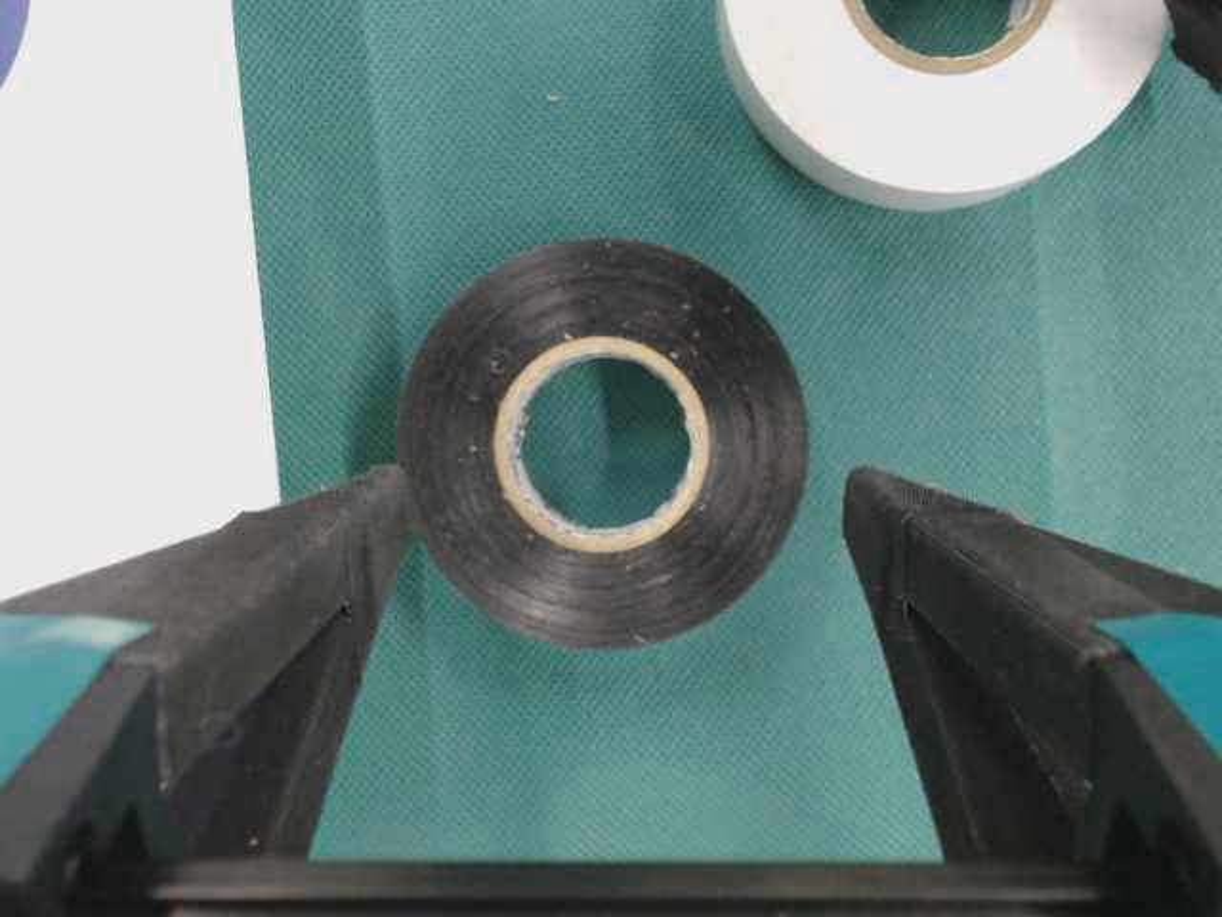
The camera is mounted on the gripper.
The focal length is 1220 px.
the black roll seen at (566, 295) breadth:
69 mm
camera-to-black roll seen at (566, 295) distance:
206 mm
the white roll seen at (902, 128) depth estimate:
203 mm
